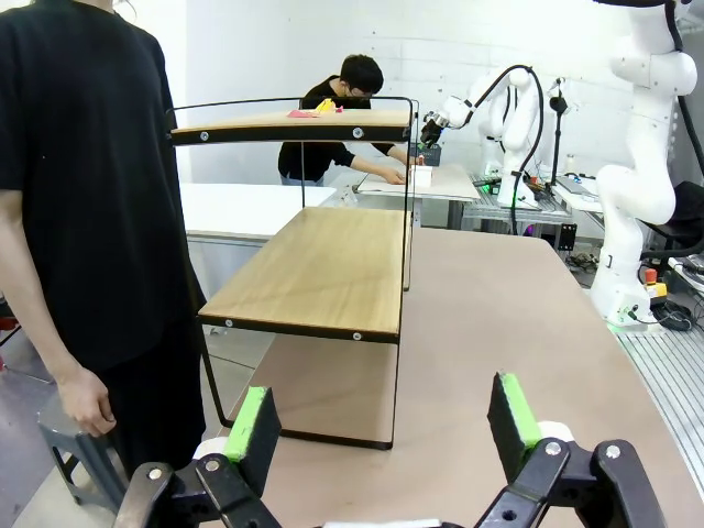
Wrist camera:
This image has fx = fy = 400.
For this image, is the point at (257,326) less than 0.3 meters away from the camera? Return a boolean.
False
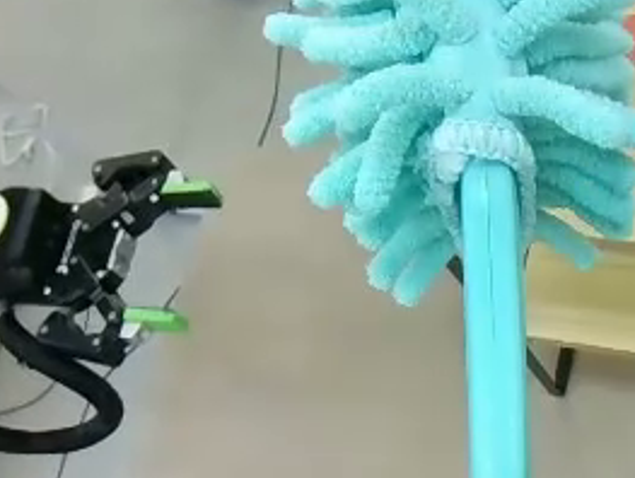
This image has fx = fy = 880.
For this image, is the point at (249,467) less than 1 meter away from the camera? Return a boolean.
True
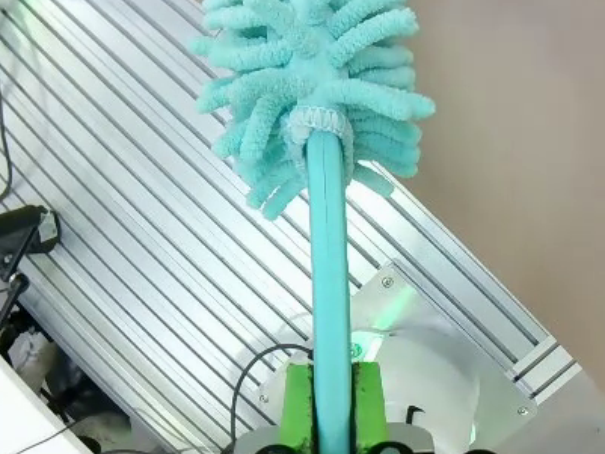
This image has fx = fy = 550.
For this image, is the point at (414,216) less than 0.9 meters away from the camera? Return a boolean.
True
